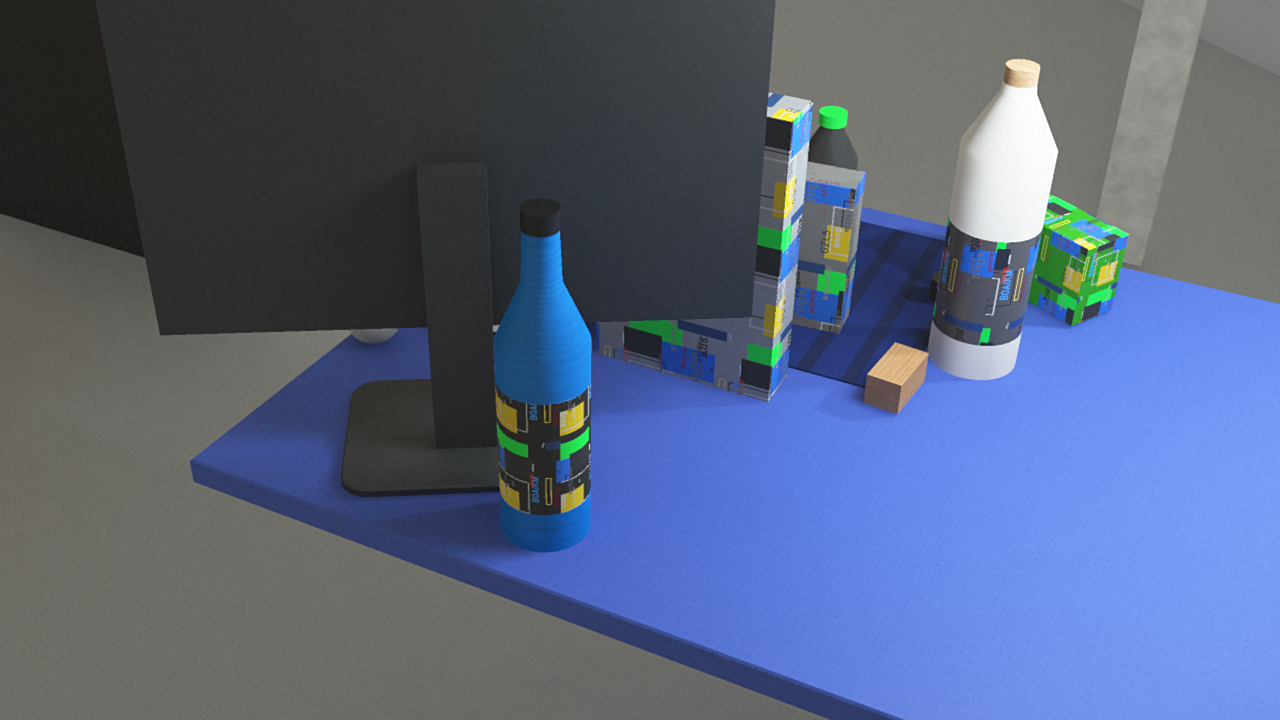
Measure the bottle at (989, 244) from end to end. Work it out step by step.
True size ≈ 31.7 cm
Opposite edges: (963, 377), (1026, 60)
Apparent size = √((1026 - 963)² + (377 - 60)²) = 323 px
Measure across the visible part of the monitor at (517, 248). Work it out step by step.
True size ≈ 51.2 cm
Opposite edges: (143, 248), (756, 248)
Apparent size = 756 - 143 = 613 px
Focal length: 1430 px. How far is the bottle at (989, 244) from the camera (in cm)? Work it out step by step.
Depth = focal length · true size / apparent size = 1430 · 31.7 / 323 = 140.3 cm
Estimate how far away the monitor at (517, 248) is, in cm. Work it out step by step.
Depth = focal length · true size / apparent size = 1430 · 51.2 / 613 = 119.4 cm
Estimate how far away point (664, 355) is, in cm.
140.0
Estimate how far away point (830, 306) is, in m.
1.46
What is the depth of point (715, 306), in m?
1.26
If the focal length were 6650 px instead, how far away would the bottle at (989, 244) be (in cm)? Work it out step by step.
Depth = focal length · true size / apparent size = 6650 · 31.7 / 323 = 652.6 cm
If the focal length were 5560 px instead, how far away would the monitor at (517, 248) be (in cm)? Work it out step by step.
Depth = focal length · true size / apparent size = 5560 · 51.2 / 613 = 464.4 cm
